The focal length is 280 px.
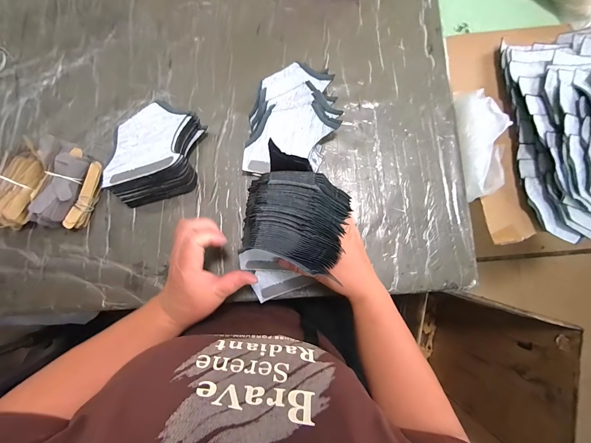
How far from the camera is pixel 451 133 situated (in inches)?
16.98

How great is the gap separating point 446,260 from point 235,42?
0.472 m

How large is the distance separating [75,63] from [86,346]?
0.435 m

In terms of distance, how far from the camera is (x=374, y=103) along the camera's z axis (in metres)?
0.444

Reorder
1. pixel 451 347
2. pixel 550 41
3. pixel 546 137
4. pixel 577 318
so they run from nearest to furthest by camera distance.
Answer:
pixel 546 137, pixel 550 41, pixel 451 347, pixel 577 318

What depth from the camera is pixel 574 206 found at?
442mm

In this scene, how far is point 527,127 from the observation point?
0.462m

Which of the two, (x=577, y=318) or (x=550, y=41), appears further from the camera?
(x=577, y=318)

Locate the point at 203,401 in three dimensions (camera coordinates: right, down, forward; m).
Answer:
(-0.074, 0.145, 0.228)

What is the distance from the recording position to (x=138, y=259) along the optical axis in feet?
1.337

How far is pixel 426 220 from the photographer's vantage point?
0.417 metres

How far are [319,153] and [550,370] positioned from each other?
0.647m

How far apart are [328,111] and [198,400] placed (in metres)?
0.379

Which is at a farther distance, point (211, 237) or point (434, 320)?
point (434, 320)

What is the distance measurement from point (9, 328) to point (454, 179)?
1.088m

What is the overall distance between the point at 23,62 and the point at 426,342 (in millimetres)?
1263

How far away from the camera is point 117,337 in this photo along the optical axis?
1.085ft

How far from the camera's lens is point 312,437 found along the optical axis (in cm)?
22.0

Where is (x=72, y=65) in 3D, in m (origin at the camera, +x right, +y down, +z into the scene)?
(-0.362, -0.252, 0.459)

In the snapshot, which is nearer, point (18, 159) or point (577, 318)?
point (18, 159)

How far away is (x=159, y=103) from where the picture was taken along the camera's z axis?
39.8 cm

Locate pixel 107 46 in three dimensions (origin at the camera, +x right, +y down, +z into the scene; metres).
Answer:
(-0.306, -0.284, 0.460)

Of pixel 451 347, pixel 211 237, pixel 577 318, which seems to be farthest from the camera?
pixel 577 318
